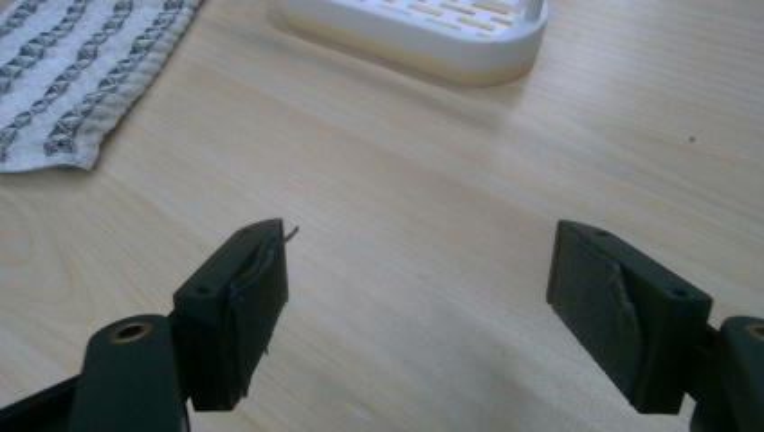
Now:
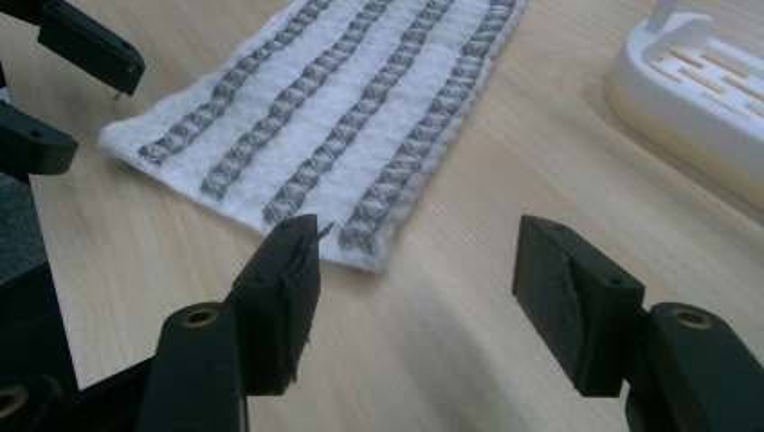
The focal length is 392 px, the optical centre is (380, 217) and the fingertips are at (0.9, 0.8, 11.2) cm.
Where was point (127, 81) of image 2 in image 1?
out of view
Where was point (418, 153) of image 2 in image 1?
[117, 81]
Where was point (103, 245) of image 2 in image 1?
out of view
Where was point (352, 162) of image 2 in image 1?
[62, 101]
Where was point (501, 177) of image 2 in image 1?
[195, 84]
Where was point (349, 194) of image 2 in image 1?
[53, 119]
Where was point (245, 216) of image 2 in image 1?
out of view
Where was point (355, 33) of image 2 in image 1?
[74, 14]
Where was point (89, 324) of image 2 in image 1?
out of view
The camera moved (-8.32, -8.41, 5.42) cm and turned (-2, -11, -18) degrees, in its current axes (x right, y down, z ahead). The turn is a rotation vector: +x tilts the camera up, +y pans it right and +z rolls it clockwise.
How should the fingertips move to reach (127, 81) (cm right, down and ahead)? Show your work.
Same point in image 1: out of view, so can't triangulate
Depth ≈ 18.4 cm
Right of the camera = (x − centre x) × depth ÷ focal length = (127 − 380) × 18.4 ÷ 392 = -11.9 cm
Down from the camera = (y − centre y) × depth ÷ focal length = (81 − 217) × 18.4 ÷ 392 = -6.4 cm
Offset = (right, down, depth) − fingertips = (-11.9, -6.4, 18.4) − (0.9, 0.8, 11.2) = (-12.8, -7.2, 7.2) cm
Between the fingers? no
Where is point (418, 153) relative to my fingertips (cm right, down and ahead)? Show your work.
Same point in image 1: (117, 81)
Lens distortion: small
With the camera's turn undone = (117, 81) rotated by (2, 11, 18) degrees = (261, 20)
Disparity in x = 261 − 418 = -157 px
Pixels from centre = 261 − 380 = -119 px
Depth = (focal length × move right − pixels from centre × move ahead) ÷ disparity = (392 × (-8.32) − (-119) × 5.42) ÷ (-157) = (-3261.44 − (-644.98)) ÷ (-157) = -2616.46 ÷ (-157) = 16.7 cm
Right of the camera = (x − centre x) × depth ÷ focal length = (418 − 380) × 16.7 ÷ 392 = 1.6 cm
Down from the camera = (y − centre y) × depth ÷ focal length = (153 − 217) × 16.7 ÷ 392 = -2.7 cm
Offset = (right, down, depth) − fingertips = (1.6, -2.7, 16.7) − (0.9, 0.8, 11.2) = (0.7, -3.5, 5.5) cm
Between the fingers? no
